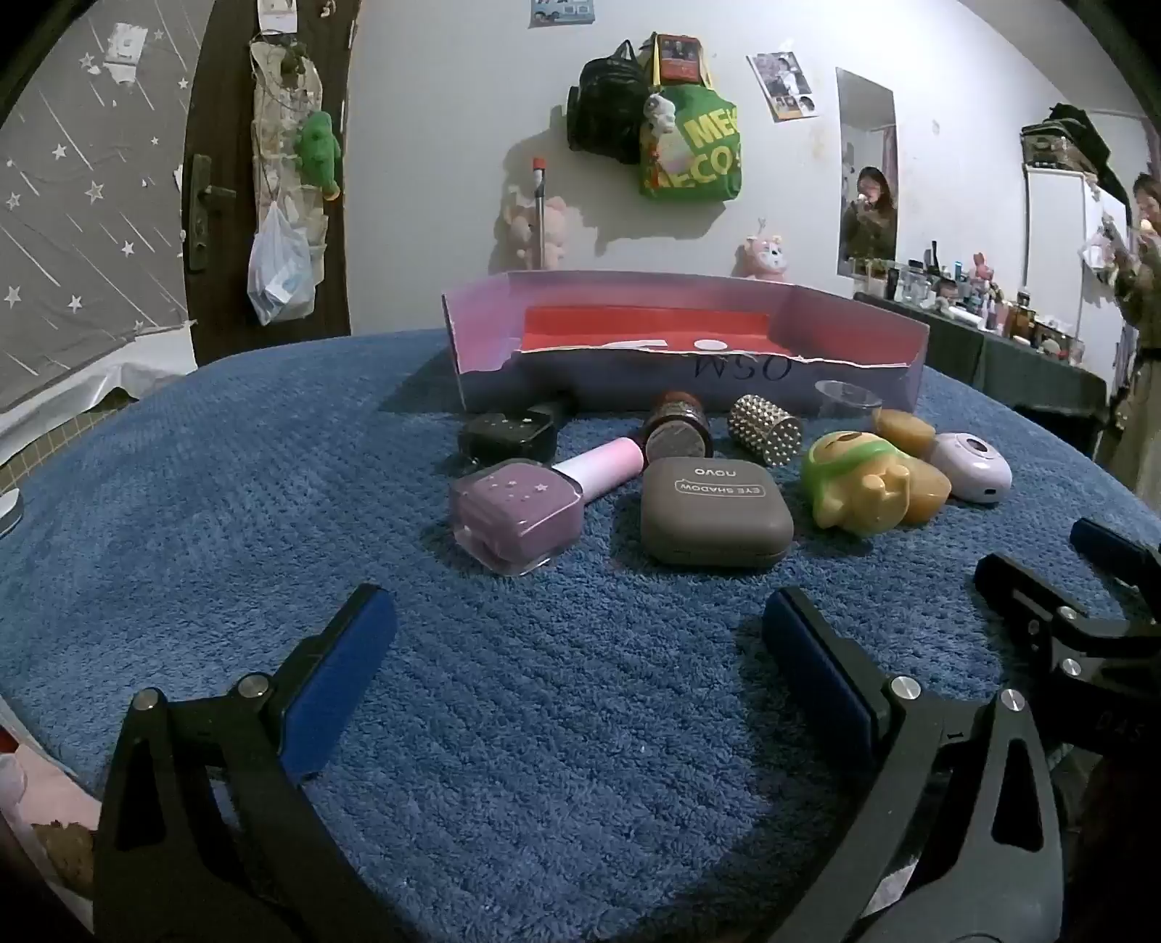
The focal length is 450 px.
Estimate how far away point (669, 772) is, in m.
0.073
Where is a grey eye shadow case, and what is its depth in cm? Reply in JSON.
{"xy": [707, 512], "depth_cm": 12.9}
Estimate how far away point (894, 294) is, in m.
1.232
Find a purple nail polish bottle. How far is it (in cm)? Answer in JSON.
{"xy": [517, 512], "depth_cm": 12.7}
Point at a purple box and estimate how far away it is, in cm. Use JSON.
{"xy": [763, 335], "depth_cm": 43.4}
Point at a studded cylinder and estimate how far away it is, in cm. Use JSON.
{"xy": [763, 427], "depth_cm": 18.6}
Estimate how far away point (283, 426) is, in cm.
23.6
